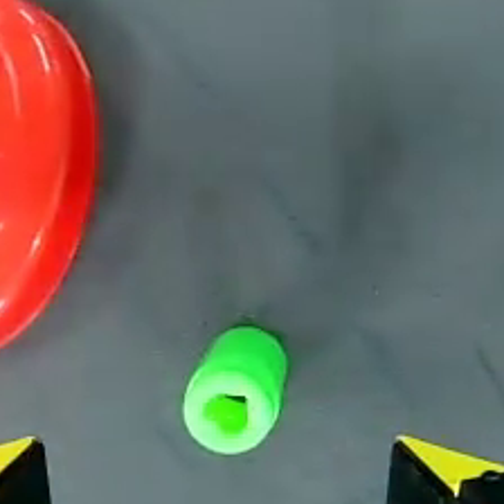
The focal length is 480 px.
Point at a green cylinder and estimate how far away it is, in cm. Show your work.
Pixel: (239, 383)
Endpoints: (195, 370), (280, 412)
Size in the image = √((280 − 195)² + (412 − 370)²) = 95 px
True size ≈ 2.4 cm
Distance from the camera = focal length × true size / size in the image = 480 × 2.4 / 95 = 12.1 cm
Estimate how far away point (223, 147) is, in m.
0.165
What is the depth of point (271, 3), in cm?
16.1
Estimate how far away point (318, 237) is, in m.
0.162
